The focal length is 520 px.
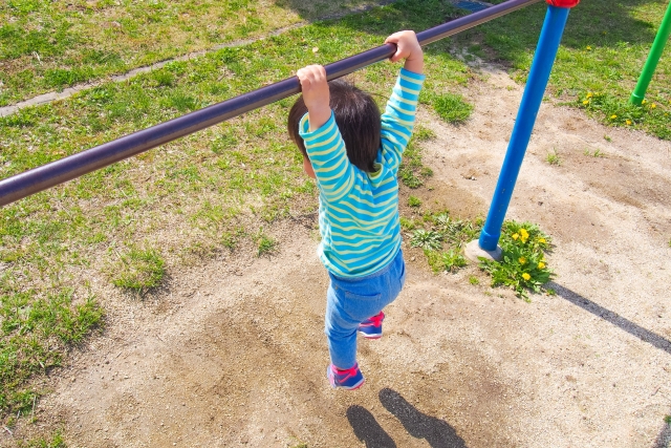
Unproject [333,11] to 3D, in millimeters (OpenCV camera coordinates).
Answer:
(-21, -2805, 6918)

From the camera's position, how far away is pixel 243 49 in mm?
5695

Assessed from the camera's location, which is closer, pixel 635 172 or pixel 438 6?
pixel 635 172

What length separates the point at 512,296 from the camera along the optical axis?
3.27 metres

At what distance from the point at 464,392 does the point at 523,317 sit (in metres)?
0.69

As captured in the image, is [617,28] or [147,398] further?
[617,28]

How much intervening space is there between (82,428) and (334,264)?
1.56 m

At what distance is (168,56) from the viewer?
5.47 meters

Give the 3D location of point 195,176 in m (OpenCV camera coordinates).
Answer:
(-1.07, -0.36, 4.00)

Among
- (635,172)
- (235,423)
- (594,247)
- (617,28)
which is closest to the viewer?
(235,423)

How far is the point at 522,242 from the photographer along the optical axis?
3.55 meters

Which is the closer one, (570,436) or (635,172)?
(570,436)

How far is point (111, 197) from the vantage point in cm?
378

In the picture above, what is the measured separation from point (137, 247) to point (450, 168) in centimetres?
249

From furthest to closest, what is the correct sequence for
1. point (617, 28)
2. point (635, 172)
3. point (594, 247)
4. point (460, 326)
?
point (617, 28)
point (635, 172)
point (594, 247)
point (460, 326)

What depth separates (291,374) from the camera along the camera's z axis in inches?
110

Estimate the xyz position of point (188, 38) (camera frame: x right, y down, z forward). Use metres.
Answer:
(-1.64, -2.07, 5.85)

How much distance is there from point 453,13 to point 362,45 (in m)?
1.84

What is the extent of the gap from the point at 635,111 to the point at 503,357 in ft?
11.4

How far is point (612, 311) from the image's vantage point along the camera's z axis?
3.20 metres

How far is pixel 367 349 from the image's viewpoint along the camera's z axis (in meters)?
2.92

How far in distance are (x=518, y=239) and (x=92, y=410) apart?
9.05 ft

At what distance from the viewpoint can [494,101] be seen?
5.25 m
